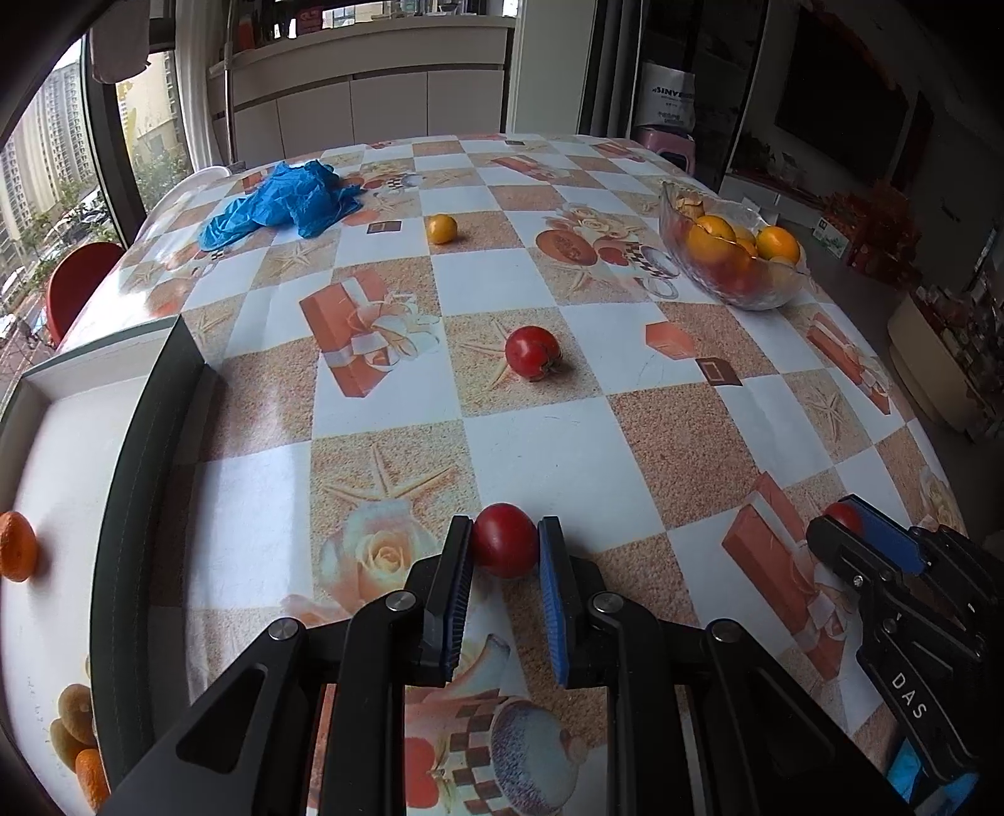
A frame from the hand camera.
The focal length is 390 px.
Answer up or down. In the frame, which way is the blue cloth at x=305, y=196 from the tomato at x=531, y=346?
up
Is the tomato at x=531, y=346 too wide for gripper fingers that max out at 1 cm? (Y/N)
Y.
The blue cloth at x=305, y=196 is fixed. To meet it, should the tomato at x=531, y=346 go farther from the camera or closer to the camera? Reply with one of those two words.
farther
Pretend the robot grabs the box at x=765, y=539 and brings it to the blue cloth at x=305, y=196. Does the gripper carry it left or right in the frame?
left
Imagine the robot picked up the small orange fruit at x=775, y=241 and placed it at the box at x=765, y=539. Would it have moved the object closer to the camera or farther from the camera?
closer
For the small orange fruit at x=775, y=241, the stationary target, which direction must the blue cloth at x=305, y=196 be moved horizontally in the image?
right
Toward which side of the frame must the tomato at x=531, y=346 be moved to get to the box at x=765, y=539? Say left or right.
right
